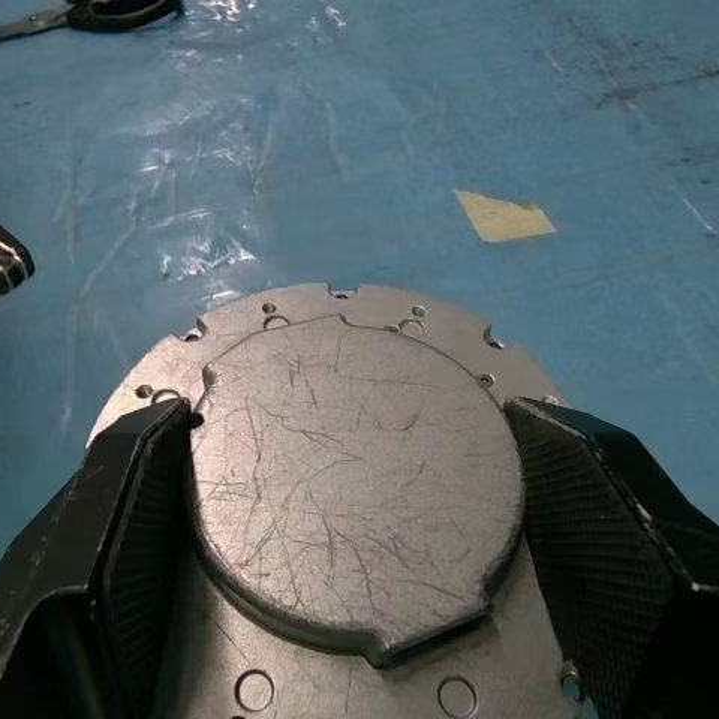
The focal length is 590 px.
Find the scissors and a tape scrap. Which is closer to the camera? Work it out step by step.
Scissors: at (47, 23), depth ≈ 31.4 cm
Tape scrap: at (504, 214), depth ≈ 20.0 cm
Comparison: 20.0 < 31.4
Closer to the camera: tape scrap
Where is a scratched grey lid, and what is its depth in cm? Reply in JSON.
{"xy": [354, 480], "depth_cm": 9.0}
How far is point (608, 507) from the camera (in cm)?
7.1
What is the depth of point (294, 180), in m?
0.223
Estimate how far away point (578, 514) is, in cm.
7.7
